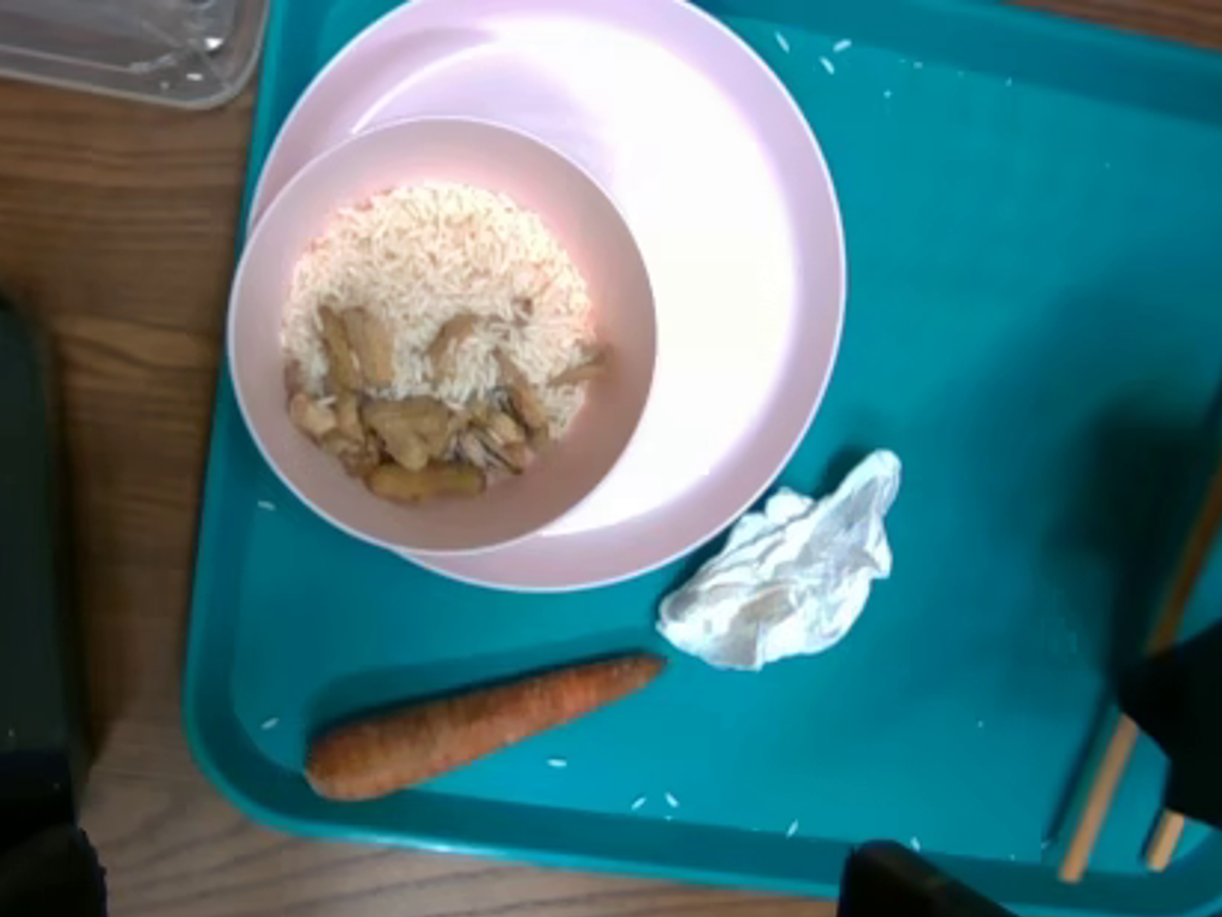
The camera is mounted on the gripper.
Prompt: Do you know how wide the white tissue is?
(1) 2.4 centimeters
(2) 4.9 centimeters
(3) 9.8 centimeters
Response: 2

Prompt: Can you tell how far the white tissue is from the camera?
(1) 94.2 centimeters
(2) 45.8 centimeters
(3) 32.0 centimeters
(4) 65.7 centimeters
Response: 3

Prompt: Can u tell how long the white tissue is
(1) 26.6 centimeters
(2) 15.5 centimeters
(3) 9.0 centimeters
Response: 3

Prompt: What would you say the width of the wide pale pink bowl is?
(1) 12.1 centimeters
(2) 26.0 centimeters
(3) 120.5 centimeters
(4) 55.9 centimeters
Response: 1

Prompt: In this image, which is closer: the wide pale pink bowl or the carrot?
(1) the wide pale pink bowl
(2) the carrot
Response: 1

